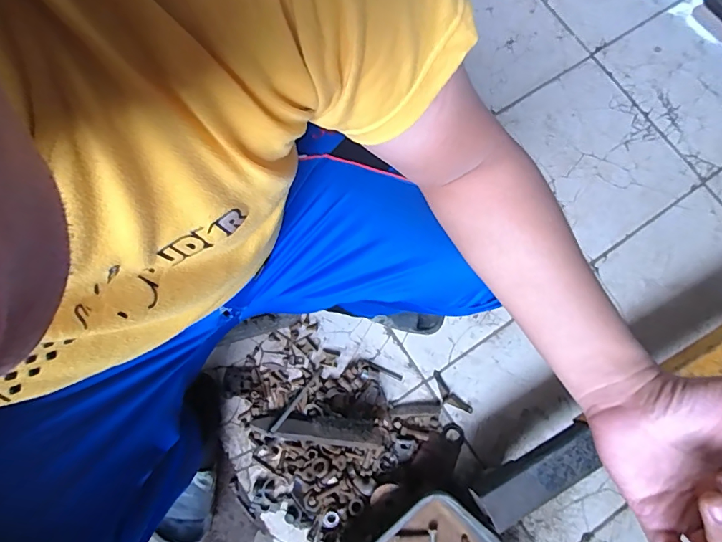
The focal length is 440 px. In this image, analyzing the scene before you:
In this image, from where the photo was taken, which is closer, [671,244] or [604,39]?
[671,244]

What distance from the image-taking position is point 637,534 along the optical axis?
0.799m

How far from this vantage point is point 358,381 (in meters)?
0.867

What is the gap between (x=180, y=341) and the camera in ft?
1.616

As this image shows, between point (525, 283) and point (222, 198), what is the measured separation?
0.252 metres

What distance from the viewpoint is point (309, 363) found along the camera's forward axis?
0.877 metres

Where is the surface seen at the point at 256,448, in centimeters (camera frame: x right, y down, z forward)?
(-20.3, 34.3, 84.4)

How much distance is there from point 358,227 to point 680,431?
33.3 centimetres

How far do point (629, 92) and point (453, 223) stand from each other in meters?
0.923

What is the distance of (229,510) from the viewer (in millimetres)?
816

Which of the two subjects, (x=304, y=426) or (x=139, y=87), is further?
(x=304, y=426)

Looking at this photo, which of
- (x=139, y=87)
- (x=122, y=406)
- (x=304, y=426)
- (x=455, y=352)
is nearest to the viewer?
(x=139, y=87)

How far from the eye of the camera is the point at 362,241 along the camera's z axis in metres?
0.486

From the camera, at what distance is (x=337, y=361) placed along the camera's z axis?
0.881m

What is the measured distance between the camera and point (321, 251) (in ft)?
1.633

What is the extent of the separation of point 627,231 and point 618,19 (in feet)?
1.814

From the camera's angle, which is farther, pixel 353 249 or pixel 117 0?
pixel 353 249

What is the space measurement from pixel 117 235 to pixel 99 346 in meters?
0.129

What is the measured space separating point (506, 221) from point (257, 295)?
304 mm

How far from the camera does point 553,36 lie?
3.508ft

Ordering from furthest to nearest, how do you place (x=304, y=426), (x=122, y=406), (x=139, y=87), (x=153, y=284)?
(x=304, y=426), (x=122, y=406), (x=153, y=284), (x=139, y=87)

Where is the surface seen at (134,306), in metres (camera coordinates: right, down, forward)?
(-0.155, 0.024, 0.298)

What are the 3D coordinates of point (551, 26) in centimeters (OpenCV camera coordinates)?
(46.8, -60.2, 107.4)
